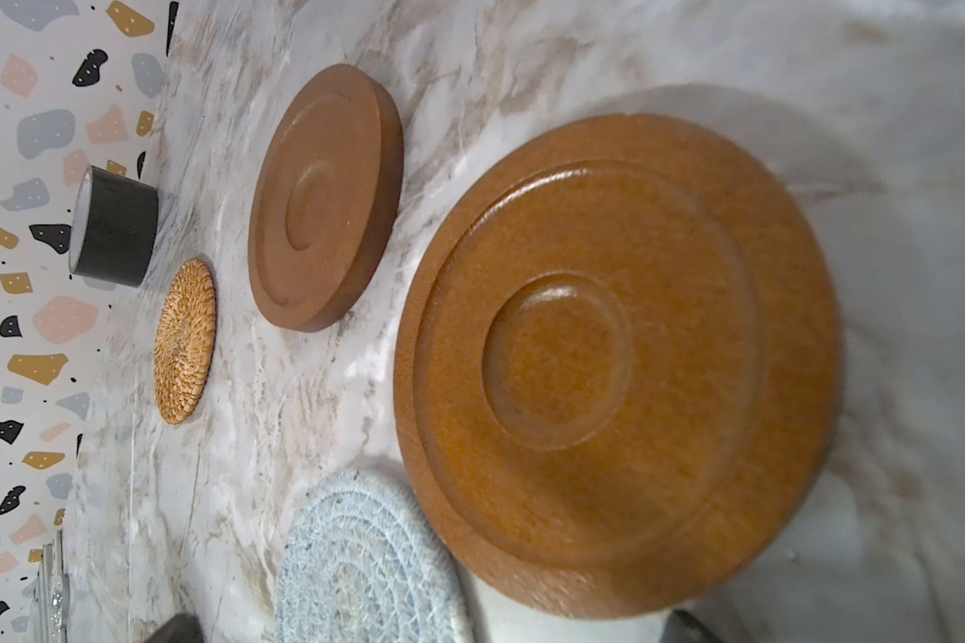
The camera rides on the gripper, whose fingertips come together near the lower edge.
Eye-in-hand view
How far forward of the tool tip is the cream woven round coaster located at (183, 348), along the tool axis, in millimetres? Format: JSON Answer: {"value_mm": 228}
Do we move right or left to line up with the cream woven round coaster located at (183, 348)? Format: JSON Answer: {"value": "left"}
